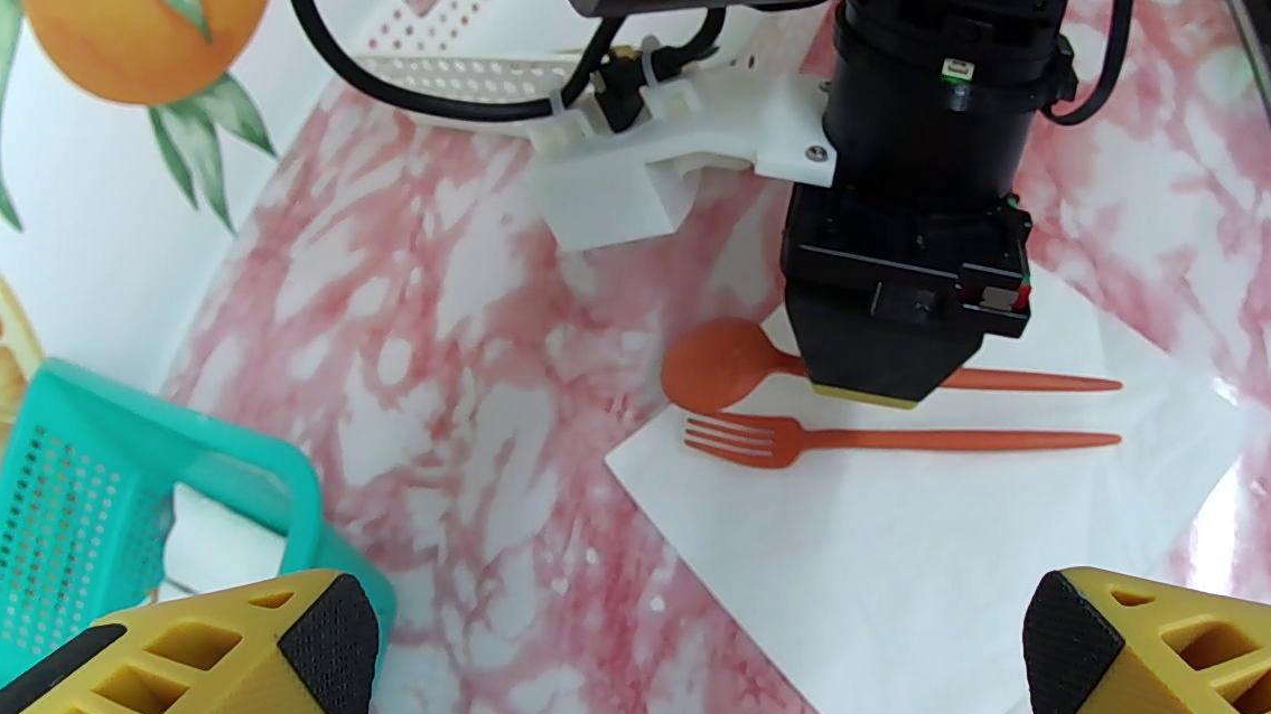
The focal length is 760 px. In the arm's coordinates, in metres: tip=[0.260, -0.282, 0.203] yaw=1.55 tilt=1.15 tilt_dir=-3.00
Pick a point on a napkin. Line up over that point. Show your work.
Napkin: at (880, 574)
Where the gripper would land: (841, 682)
Error right in the image: about 0.019 m
Error up in the image: about 0.041 m
Image right, in the arm's axes = (cos(yaw), sin(yaw)) = (cos(1.55), sin(1.55)) = (0.021, 1.000)
Image up, in the arm's axes = (-sin(yaw), cos(yaw)) = (-1.000, 0.021)
Move = error right * image right + error up * image up = 0.019 * (0.021, 1.000) + 0.041 * (-1.000, 0.021) = (-0.041, 0.020) m
Goal = tip + move = (0.260, -0.282) + (-0.041, 0.020) = (0.219, -0.262) m
Distance to move = sqrt((-0.041)^2 + 0.020^2) = 0.046 m
Lined up to begin with (within 0.02 m)? 0.046 >= 0.02, so no
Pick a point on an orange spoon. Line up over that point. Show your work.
Orange spoon: at (717, 359)
Where the gripper would land: (841, 682)
Error right in the image: about -0.035 m
Error up in the image: about 0.135 m
Image right, in the arm's axes = (cos(yaw), sin(yaw)) = (cos(1.55), sin(1.55)) = (0.021, 1.000)
Image up, in the arm's axes = (-sin(yaw), cos(yaw)) = (-1.000, 0.021)
Move = error right * image right + error up * image up = -0.035 * (0.021, 1.000) + 0.135 * (-1.000, 0.021) = (-0.136, -0.032) m
Goal = tip + move = (0.260, -0.282) + (-0.136, -0.032) = (0.124, -0.314) m
Distance to move = sqrt((-0.136)^2 + (-0.032)^2) = 0.140 m
Lined up to begin with (within 0.02 m)? 0.140 >= 0.02, so no
